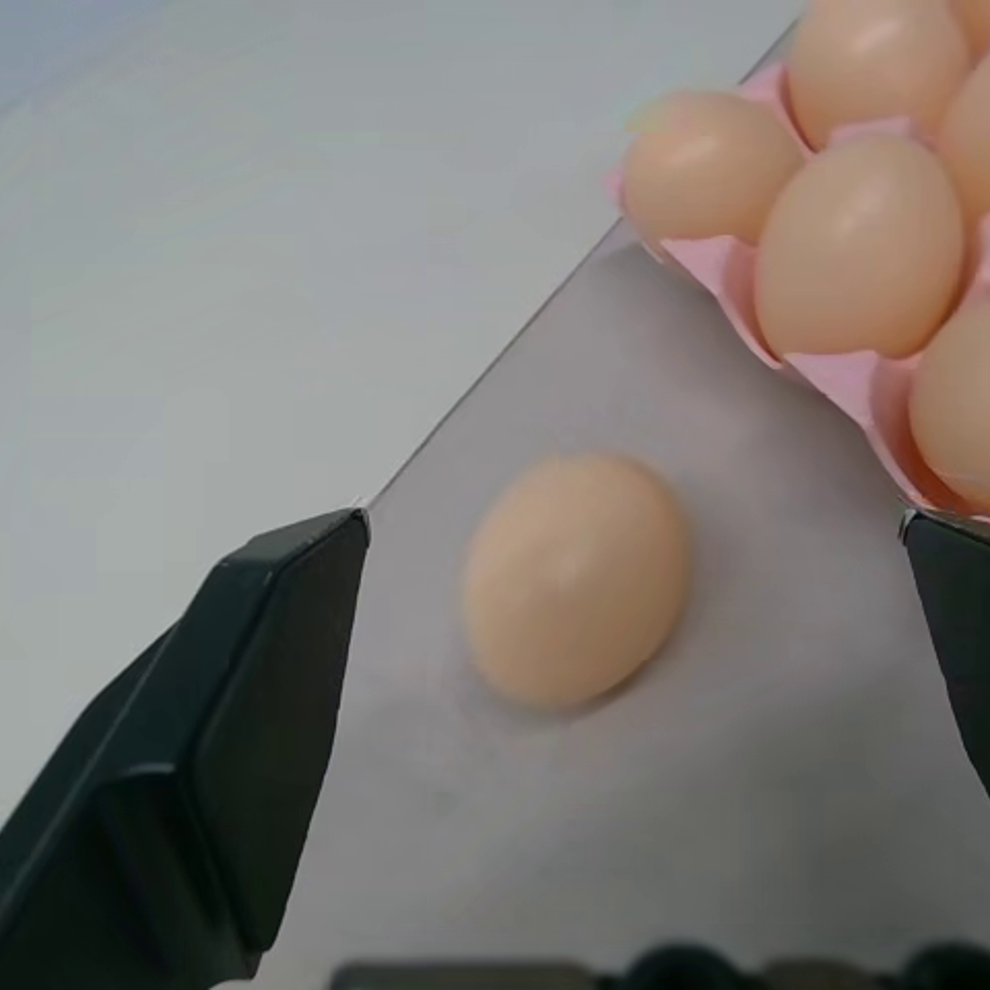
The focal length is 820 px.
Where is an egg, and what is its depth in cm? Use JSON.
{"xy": [576, 580], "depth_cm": 13.4}
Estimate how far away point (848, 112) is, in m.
0.180
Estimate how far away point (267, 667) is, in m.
0.070
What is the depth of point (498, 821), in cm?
14.4
